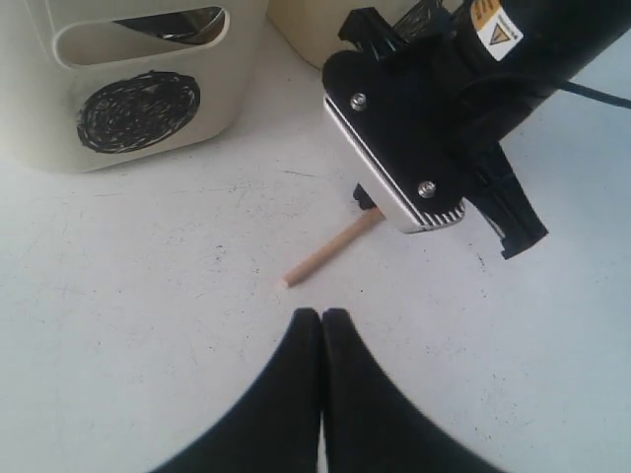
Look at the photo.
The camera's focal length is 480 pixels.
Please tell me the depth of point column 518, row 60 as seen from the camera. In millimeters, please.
181mm
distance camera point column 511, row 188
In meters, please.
0.213m
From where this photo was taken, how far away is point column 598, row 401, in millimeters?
307mm
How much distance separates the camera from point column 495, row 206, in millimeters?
213mm
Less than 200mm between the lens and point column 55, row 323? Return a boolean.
false
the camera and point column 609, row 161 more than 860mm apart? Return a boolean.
false
